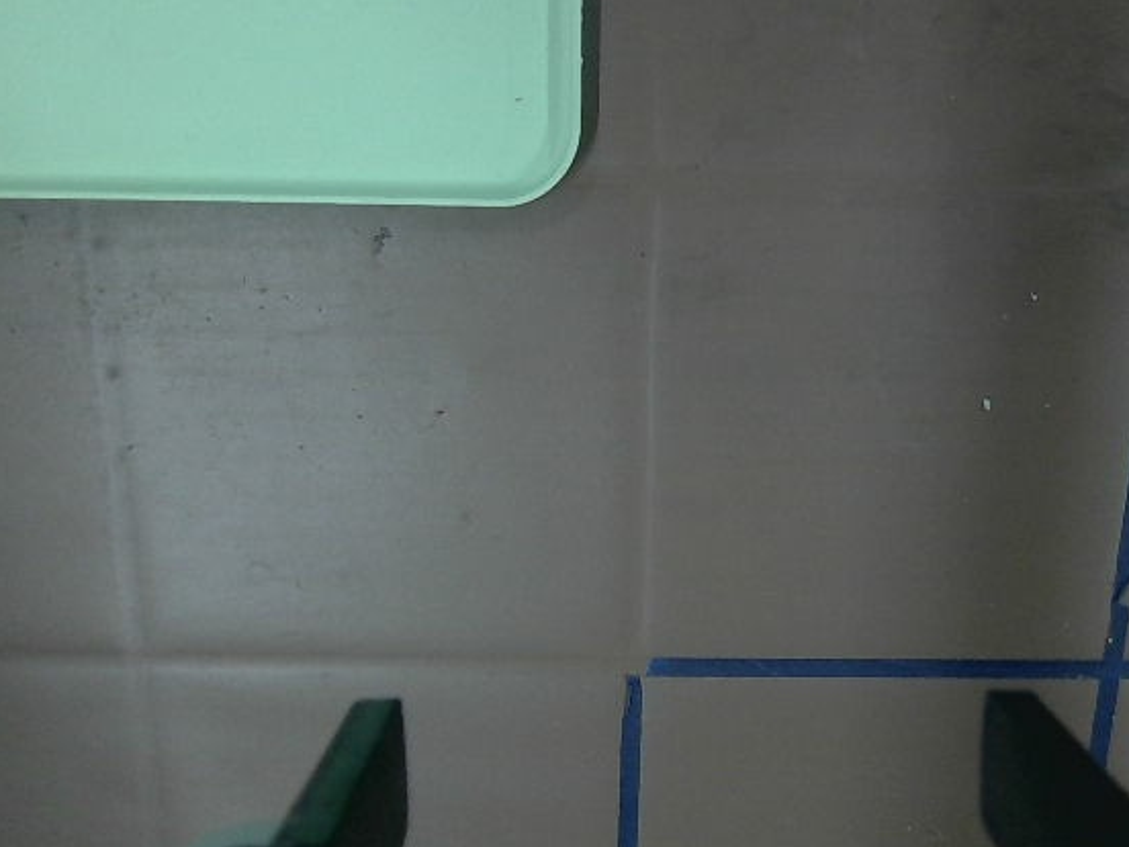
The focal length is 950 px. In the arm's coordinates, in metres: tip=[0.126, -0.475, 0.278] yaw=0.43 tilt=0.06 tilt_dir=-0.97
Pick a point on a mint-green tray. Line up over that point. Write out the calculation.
Mint-green tray: pixel (197, 41)
Where the gripper would land: (642, 406)
Offset right in the image ~ -0.183 m
Offset up in the image ~ 0.162 m
Image right, in the arm's axes = (cos(yaw), sin(yaw)) = (cos(0.43), sin(0.43)) = (0.909, 0.417)
Image up, in the arm's axes = (-sin(yaw), cos(yaw)) = (-0.417, 0.909)
Move = offset right * image right + offset up * image up = -0.183 * (0.909, 0.417) + 0.162 * (-0.417, 0.909) = (-0.234, 0.071) m
New position = tip + move = (0.126, -0.475) + (-0.234, 0.071) = (-0.108, -0.404) m
Length of the move = sqrt((-0.234)**2 + 0.071**2) = 0.245 m
Lined up before moving (within 0.02 m)? 0.245 >= 0.02, so no
